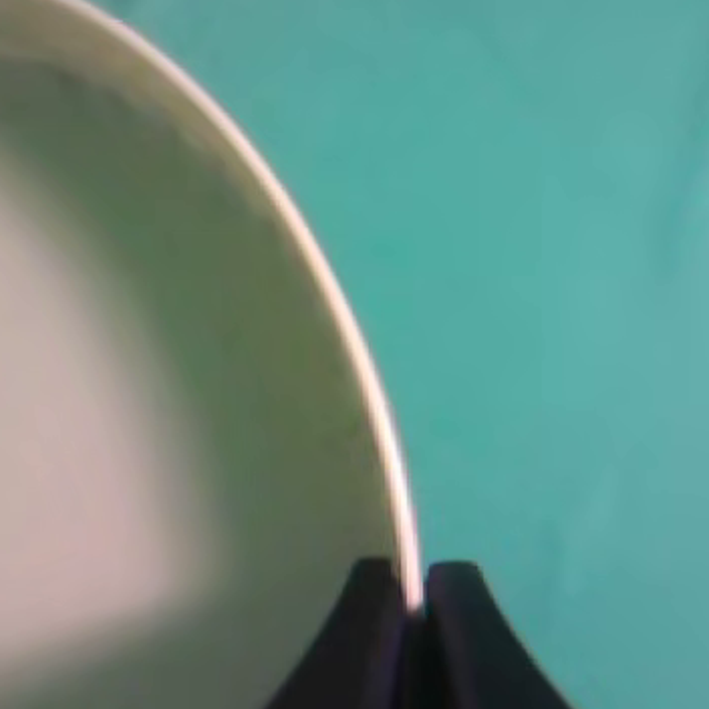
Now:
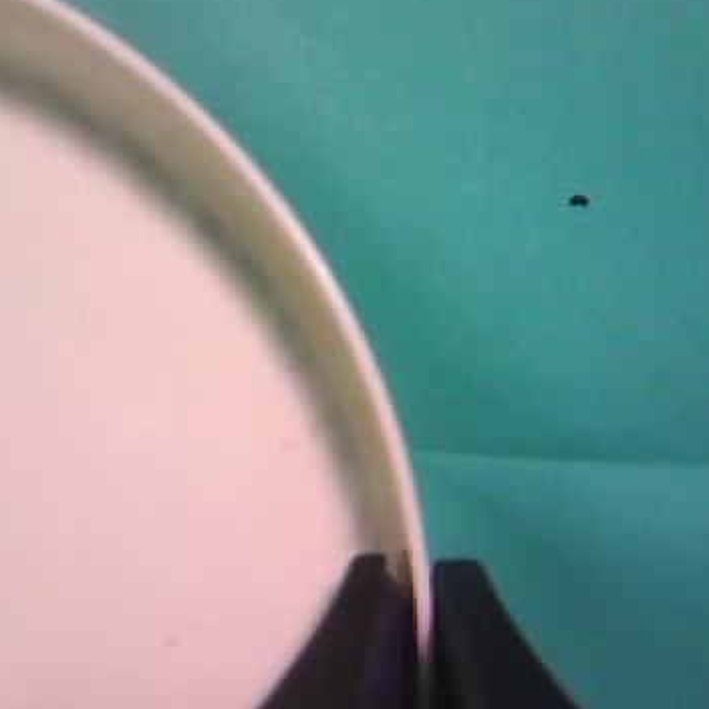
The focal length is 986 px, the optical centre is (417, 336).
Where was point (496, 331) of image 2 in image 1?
out of view
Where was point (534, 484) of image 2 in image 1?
out of view
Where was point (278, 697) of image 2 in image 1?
on the gripper
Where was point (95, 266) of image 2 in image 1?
out of view
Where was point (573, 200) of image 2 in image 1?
out of view
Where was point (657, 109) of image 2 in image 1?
out of view
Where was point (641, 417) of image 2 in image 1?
out of view
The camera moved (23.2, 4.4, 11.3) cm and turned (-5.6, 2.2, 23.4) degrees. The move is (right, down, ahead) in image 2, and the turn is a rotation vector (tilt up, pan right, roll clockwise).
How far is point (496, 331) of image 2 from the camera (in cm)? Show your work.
Match in image 1: out of view, so can't triangulate
Depth by eye ≈ 19.4 cm
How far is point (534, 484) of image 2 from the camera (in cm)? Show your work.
Match in image 1: out of view, so can't triangulate
Depth by eye ≈ 19.3 cm
